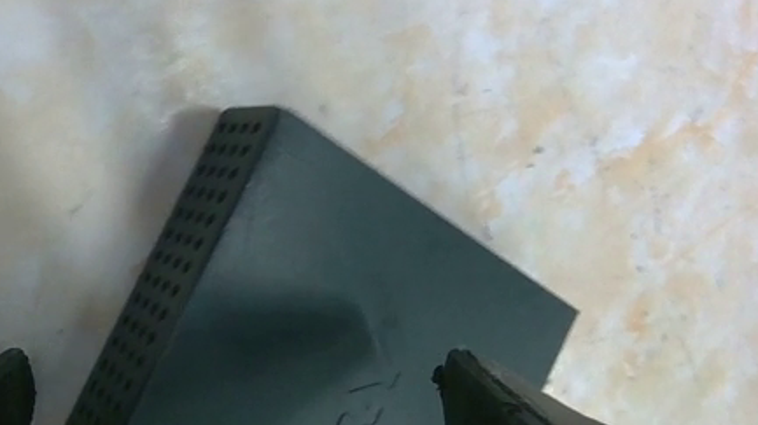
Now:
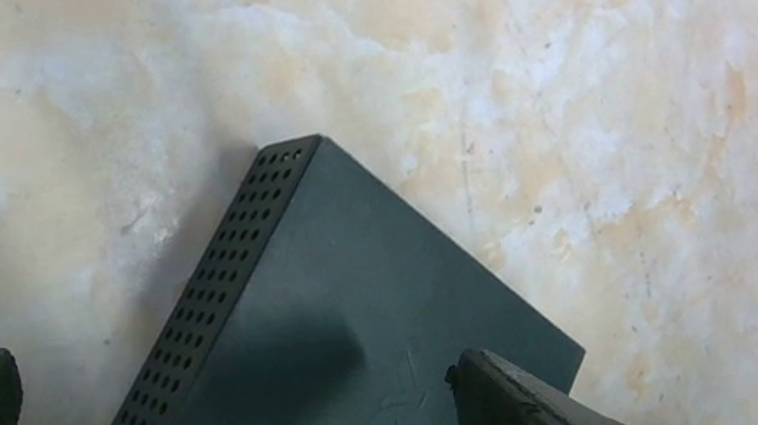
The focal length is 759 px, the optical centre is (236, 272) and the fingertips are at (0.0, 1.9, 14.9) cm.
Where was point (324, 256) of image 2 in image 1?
[286, 240]
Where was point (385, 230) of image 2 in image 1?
[355, 208]
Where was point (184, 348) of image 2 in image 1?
[137, 344]
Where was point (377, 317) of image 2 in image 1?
[347, 299]
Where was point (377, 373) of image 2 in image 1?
[347, 355]
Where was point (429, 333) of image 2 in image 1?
[406, 311]
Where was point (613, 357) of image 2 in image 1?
[614, 300]
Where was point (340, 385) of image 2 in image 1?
[307, 370]
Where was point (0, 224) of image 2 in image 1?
out of view
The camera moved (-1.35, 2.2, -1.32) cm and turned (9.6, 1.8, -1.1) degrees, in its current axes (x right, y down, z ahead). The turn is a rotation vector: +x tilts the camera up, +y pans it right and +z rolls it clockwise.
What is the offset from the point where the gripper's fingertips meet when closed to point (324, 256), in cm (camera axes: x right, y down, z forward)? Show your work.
In image 1: (286, 240)
Lens distortion: small
Corrected for the turn = (286, 240) rotated by (-9.6, -1.8, 1.1) degrees = (262, 368)
Parallax in y = 368 - 256 = 112 px
Pixels from centre = 368 - 272 = 96 px
Depth = (focal length * move down - pixels from centre * move ahead) / parallax = (759 * 2.2 - 96 * (-1.32)) / 112 = (1669.8 - (-126.72)) / 112 = 1796.52 / 112 = 16.0 cm
Right of the camera = (x - centre x) * depth / focal length = (324 - 236) * 16.0 / 759 = 1.9 cm
Down from the camera = (y - centre y) * depth / focal length = (256 - 272) * 16.0 / 759 = -0.3 cm
From the fingertips = (right, down, depth) - fingertips = (1.9, -0.3, 16.0) - (0.0, 1.9, 14.9) = (1.9, -2.2, 1.1) cm
Would closing now pinch that exact spot? no
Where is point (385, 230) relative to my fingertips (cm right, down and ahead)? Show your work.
In image 1: (355, 208)
Lens distortion: small
Corrected for the turn = (355, 208) rotated by (-9.6, -1.8, 1.1) degrees = (331, 338)
Parallax in y = 338 - 230 = 108 px
Pixels from centre = 338 - 272 = 66 px
Depth = (focal length * move down - pixels from centre * move ahead) / parallax = (759 * 2.2 - 66 * (-1.32)) / 108 = (1669.8 - (-87.12)) / 108 = 1756.92 / 108 = 16.3 cm
Right of the camera = (x - centre x) * depth / focal length = (385 - 236) * 16.3 / 759 = 3.2 cm
Down from the camera = (y - centre y) * depth / focal length = (230 - 272) * 16.3 / 759 = -0.9 cm
From the fingertips = (right, down, depth) - fingertips = (3.2, -0.9, 16.3) - (0.0, 1.9, 14.9) = (3.2, -2.8, 1.4) cm
Would closing now pinch that exact spot? no
